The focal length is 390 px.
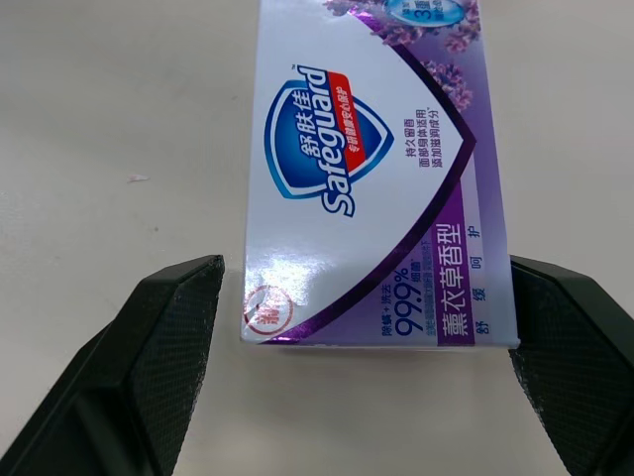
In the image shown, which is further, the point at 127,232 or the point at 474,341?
the point at 127,232

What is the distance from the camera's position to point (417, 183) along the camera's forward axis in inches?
3.54

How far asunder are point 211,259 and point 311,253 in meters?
0.028

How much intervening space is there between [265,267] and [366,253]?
0.022 meters

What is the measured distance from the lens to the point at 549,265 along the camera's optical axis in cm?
8.4

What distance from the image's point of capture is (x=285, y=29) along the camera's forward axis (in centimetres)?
10.2

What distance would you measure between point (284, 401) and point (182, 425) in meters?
0.030

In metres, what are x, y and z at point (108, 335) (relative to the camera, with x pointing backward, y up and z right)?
(-0.062, -0.016, -0.034)

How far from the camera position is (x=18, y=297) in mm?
107

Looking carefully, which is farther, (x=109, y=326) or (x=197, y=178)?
(x=197, y=178)

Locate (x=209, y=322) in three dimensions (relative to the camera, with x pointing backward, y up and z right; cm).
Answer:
(-9.3, -2.0, -2.7)

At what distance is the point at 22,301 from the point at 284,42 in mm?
102

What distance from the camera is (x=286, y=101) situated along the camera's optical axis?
0.097m

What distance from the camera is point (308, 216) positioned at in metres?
0.088

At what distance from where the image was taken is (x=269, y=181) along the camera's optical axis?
91 mm

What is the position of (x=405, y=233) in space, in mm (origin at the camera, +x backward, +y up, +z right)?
(-86, 1, 19)

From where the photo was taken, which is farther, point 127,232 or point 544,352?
point 127,232

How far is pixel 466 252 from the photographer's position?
0.084 m

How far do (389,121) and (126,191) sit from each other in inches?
3.17

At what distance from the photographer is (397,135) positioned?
3.71 inches
